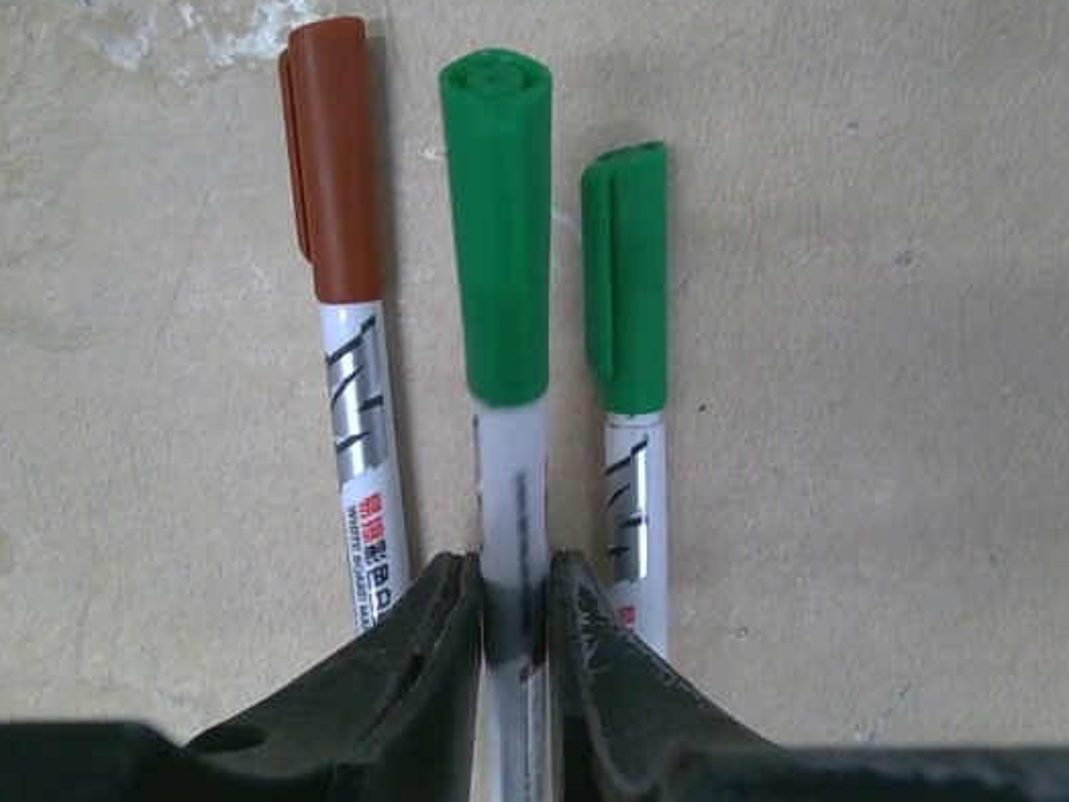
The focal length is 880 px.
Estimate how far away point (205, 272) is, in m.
0.148
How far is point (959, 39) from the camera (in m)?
0.133
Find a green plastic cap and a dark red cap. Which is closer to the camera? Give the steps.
Green plastic cap: pixel (496, 86), depth ≈ 8.7 cm
Dark red cap: pixel (323, 66), depth ≈ 12.9 cm
Compare the depths: 8.7 < 12.9
Answer: green plastic cap
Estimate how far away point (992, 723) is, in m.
0.165
